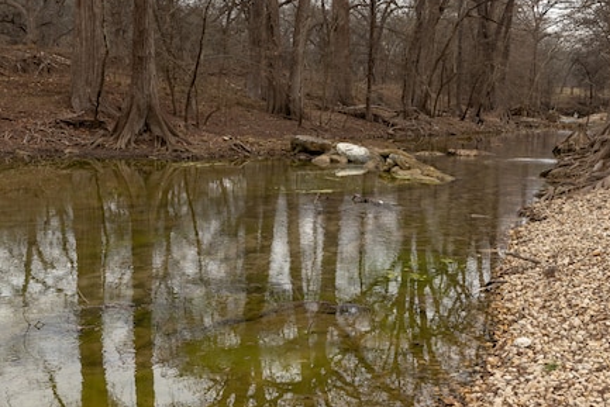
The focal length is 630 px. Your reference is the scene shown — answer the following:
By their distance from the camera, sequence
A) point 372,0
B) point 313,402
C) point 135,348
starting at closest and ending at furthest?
point 313,402
point 135,348
point 372,0

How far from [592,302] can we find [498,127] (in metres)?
29.3

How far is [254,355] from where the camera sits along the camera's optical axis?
5.16m

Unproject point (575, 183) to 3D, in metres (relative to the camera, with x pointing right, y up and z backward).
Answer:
(5.27, 0.38, -12.24)

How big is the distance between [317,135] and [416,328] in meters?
16.1

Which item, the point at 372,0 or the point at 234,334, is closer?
the point at 234,334

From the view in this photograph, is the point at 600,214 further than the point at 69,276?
Yes

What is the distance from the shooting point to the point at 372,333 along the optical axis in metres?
5.64

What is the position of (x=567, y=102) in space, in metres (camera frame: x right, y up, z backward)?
(23.65, 9.15, -56.87)

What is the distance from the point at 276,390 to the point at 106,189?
8796mm

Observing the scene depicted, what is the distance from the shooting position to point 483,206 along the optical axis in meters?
11.6

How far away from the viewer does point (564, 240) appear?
7.93 meters

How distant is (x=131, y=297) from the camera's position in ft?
21.0

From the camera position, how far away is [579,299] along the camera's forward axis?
5703 millimetres

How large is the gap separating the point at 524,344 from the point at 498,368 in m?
0.44

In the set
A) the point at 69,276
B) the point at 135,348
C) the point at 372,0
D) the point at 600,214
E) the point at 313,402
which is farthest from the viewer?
the point at 372,0

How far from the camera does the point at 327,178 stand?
48.8ft

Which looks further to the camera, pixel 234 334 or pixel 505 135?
pixel 505 135

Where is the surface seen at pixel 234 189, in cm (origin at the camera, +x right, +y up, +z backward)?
(-147, 29, -1306)

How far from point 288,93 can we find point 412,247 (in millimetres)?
15520

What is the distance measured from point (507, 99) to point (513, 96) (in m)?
8.68

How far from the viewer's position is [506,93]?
36353 mm

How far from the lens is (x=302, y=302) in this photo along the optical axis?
21.0 feet
